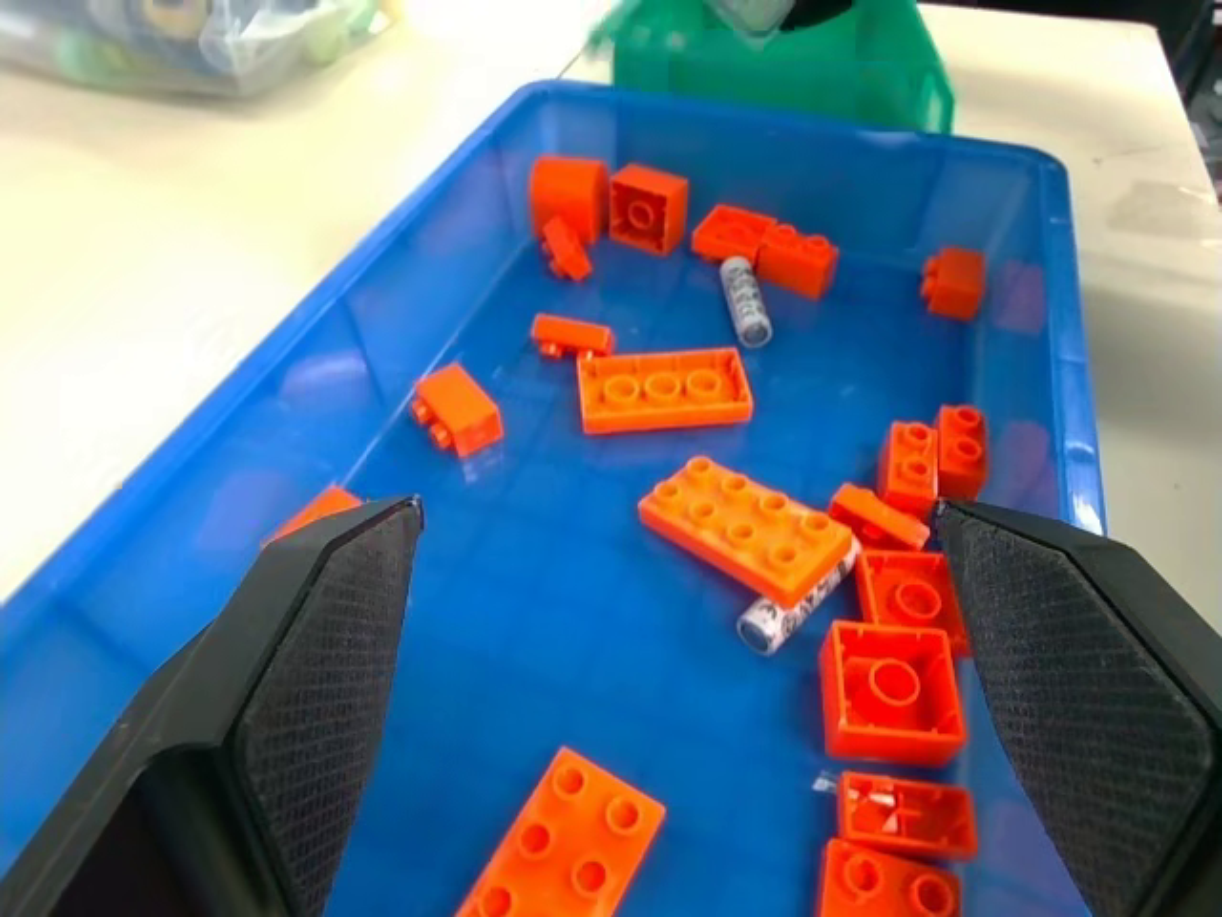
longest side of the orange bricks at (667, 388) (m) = 0.06
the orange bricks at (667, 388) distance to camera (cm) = 26
